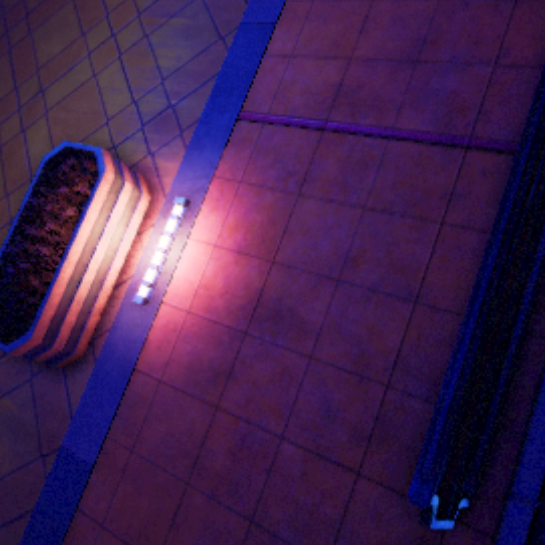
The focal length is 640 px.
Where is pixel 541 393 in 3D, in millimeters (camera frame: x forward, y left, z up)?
(4758, -1852, -813)

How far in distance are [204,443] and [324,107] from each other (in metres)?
3.38

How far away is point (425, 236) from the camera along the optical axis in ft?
18.0

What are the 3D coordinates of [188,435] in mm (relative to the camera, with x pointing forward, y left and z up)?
(5925, 792, -1447)

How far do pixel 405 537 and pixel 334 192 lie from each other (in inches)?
114

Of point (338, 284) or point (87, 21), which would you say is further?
point (87, 21)

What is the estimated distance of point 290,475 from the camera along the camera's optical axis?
5389mm

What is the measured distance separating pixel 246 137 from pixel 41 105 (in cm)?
358

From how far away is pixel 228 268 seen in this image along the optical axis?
6.28 metres

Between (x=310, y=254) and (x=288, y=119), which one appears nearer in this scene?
(x=310, y=254)

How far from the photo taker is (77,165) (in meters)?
6.59

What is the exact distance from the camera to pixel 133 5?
27.1 ft

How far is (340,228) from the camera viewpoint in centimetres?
585

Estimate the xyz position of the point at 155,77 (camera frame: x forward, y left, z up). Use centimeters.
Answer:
(761, 145, 241)

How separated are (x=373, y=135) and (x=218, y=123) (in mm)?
1802

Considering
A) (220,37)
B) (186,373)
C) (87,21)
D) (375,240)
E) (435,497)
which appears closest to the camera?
(435,497)

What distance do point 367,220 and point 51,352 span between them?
336 centimetres

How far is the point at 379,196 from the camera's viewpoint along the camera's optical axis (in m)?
5.78

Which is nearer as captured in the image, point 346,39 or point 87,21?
point 346,39

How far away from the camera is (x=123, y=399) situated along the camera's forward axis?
251 inches

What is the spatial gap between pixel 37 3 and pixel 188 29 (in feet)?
11.1

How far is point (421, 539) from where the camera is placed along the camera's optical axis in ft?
15.8

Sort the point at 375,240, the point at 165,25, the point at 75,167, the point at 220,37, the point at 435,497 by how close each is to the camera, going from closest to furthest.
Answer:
the point at 435,497
the point at 375,240
the point at 75,167
the point at 220,37
the point at 165,25
